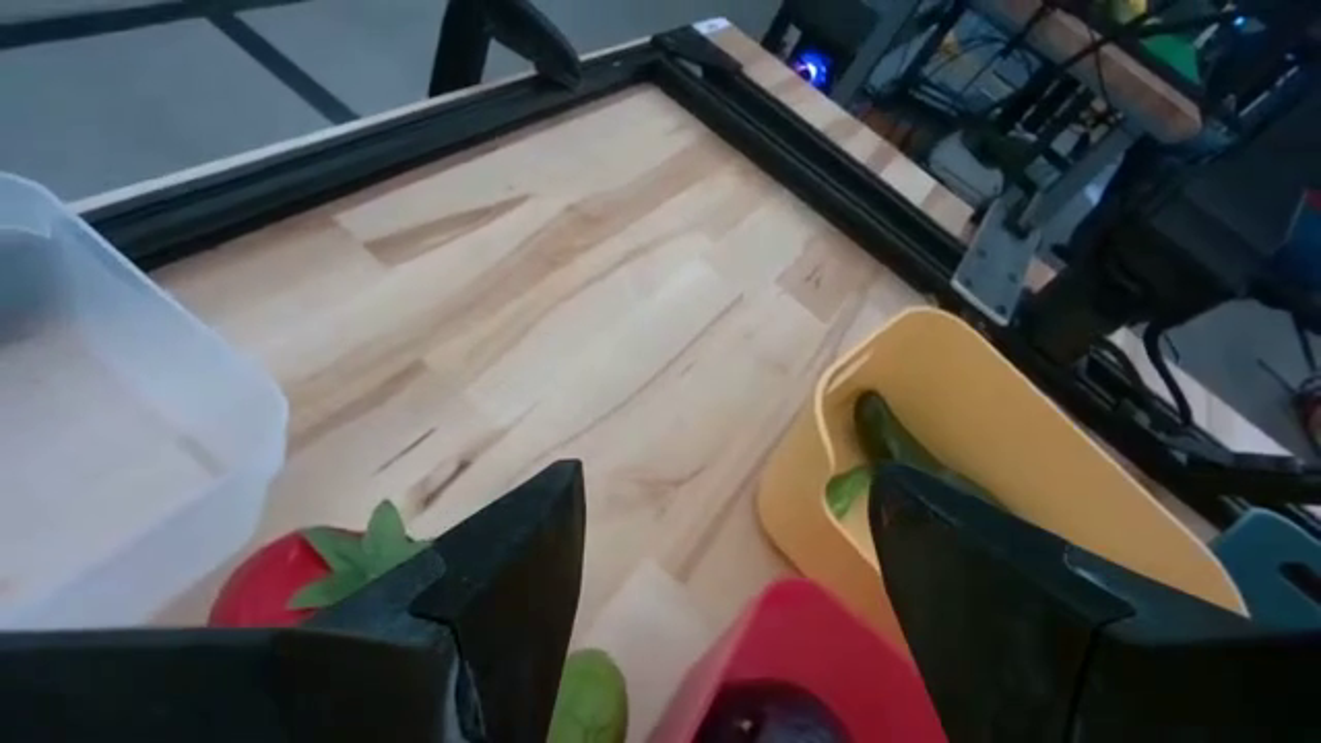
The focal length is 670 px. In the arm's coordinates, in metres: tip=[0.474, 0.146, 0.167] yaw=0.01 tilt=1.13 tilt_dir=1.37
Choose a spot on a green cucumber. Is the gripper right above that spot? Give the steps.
Green cucumber: at (593, 700)
Where the gripper would land: below the picture
Gap right in the picture ≈ 0.022 m
Gap up in the picture ≈ 0.008 m
Picture right, in the arm's axes = (cos(yaw), sin(yaw)) = (cos(0.01), sin(0.01)) = (1.000, 0.010)
Picture up, in the arm's axes = (-sin(yaw), cos(yaw)) = (-0.010, 1.000)
Move = gap right * picture right + gap up * picture up = 0.022 * (1.000, 0.010) + 0.008 * (-0.010, 1.000) = (0.022, 0.008) m
Goal = tip + move = (0.474, 0.146) + (0.022, 0.008) = (0.496, 0.154) m
Length of the move = sqrt(0.022^2 + 0.008^2) = 0.023 m
Lined up (within 0.02 m)? 0.023 >= 0.02, so no
